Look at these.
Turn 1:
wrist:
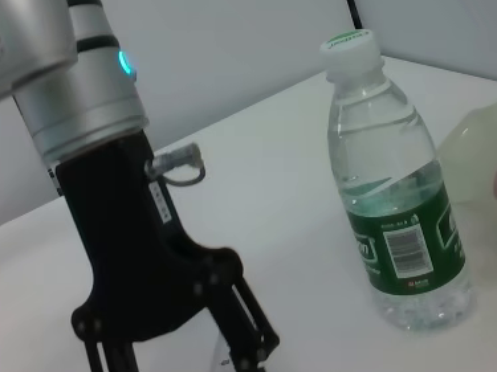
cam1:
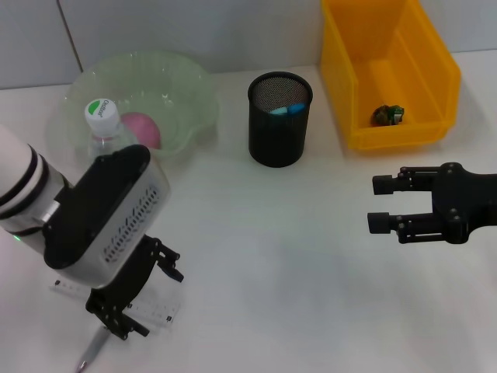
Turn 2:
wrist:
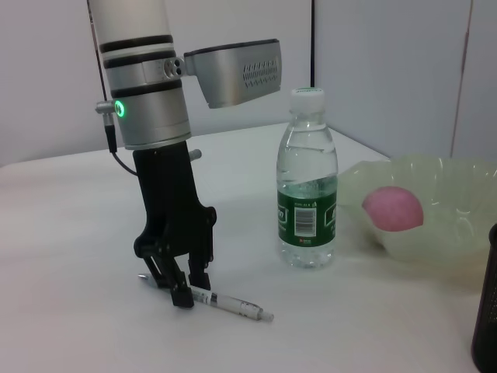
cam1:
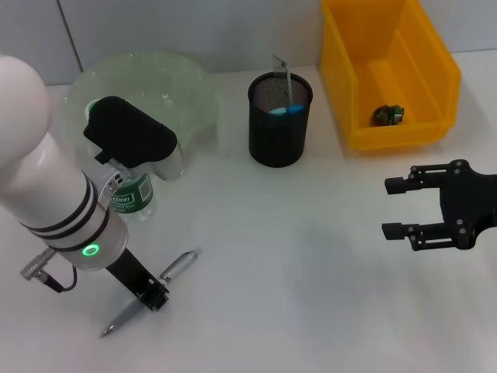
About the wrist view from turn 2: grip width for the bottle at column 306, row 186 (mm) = 58
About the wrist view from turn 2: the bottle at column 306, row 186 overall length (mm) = 182
